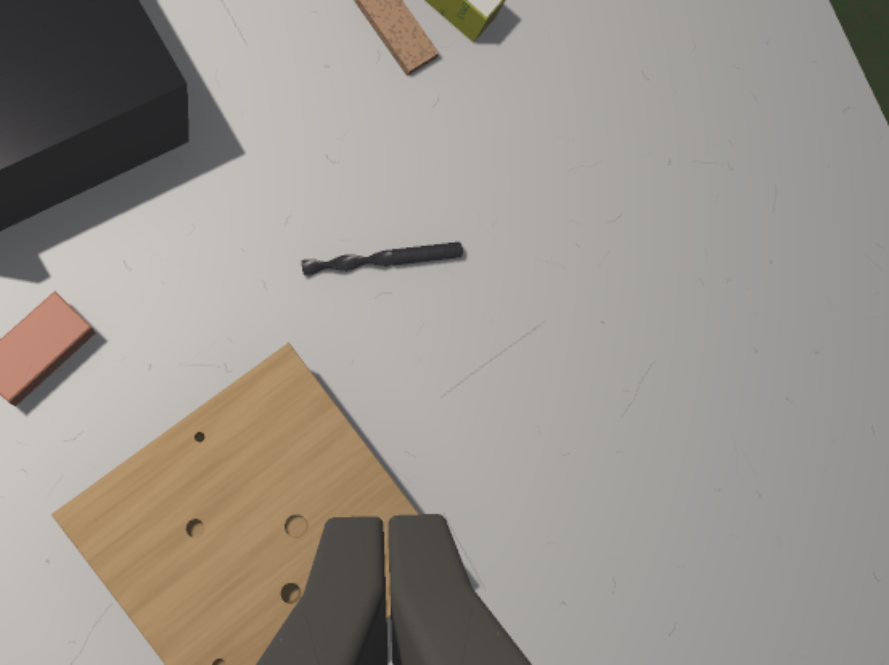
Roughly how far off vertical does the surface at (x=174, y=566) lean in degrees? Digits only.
90
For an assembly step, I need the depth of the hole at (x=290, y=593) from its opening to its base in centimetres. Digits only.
1
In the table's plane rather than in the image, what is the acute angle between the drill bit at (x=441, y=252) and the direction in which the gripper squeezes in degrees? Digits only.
8
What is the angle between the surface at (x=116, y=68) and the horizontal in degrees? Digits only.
0
